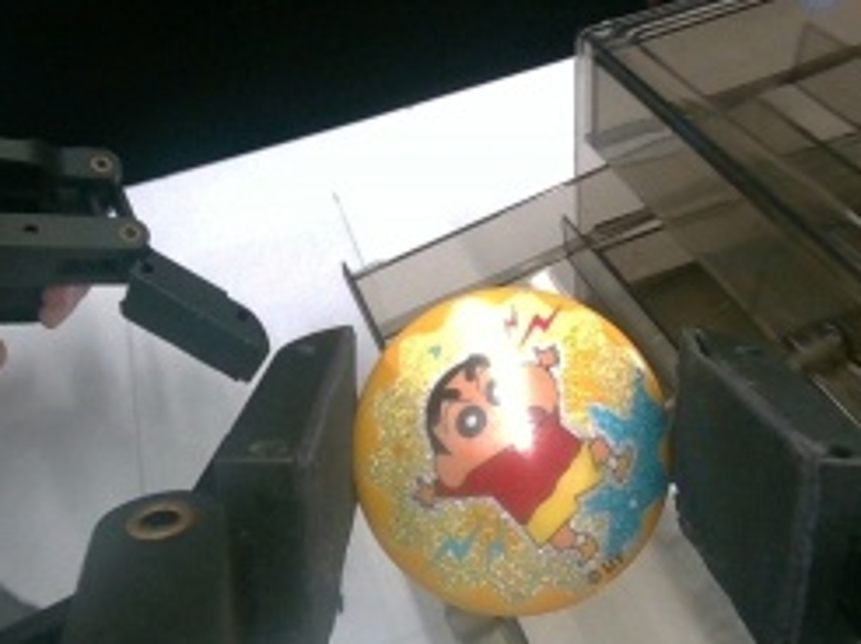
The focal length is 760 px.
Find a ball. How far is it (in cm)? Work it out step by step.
Position in the image: (512, 446)
Edges: (512, 288), (512, 614)
Apparent size = 614 - 288 = 326 px
Actual size ~ 3.8 cm
Depth = focal length * actual size / apparent size = 760 * 3.8 / 326 = 8.9 cm
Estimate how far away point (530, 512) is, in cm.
8.4
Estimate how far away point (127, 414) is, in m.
0.261
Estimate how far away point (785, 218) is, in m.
0.139
